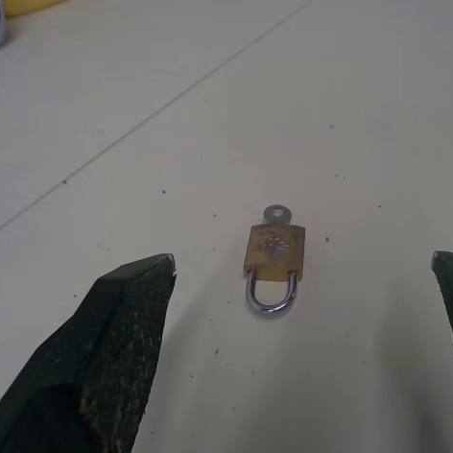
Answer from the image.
Input: Teleop here, how wide is the padlock @ [274, 251] so I can set the jaws?
Output: Somewhere near 2.3cm.
